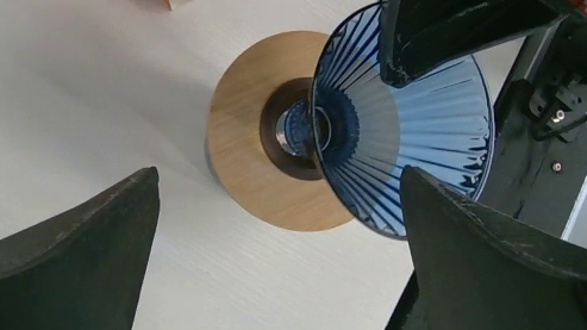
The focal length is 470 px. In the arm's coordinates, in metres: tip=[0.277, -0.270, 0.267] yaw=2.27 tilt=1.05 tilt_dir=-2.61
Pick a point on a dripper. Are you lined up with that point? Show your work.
Dripper: pixel (423, 130)
Where the gripper would land if it went straight down: (225, 182)
Gap right in the picture ≈ 0.085 m
Gap up in the picture ≈ 0.023 m
Picture right, in the arm's axes = (cos(yaw), sin(yaw)) = (cos(2.27), sin(2.27)) = (-0.644, 0.765)
Picture up, in the arm's axes = (-sin(yaw), cos(yaw)) = (-0.765, -0.644)
Move = gap right × picture right + gap up × picture up = 0.085 × (-0.644, 0.765) + 0.023 × (-0.765, -0.644) = (-0.072, 0.050) m
Goal = tip + move = (0.277, -0.270) + (-0.072, 0.050) = (0.205, -0.220) m
Distance to move = √((-0.072)² + 0.050²) = 0.088 m
Lined up (within 0.02 m)? 0.088 ≥ 0.02, so no
